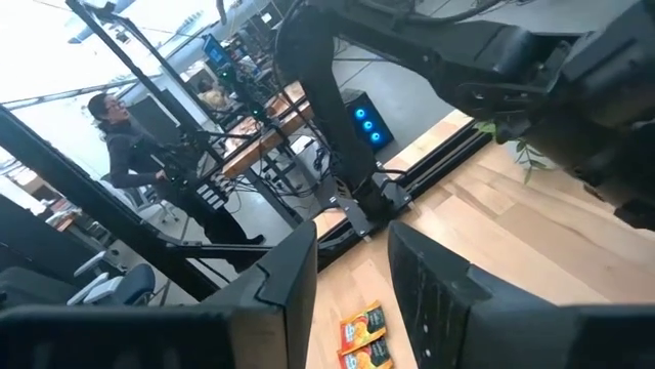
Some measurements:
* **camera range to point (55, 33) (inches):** 158
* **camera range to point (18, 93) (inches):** 162
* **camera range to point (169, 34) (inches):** 155
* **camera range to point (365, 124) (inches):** 114
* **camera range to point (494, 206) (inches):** 21
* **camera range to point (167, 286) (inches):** 136
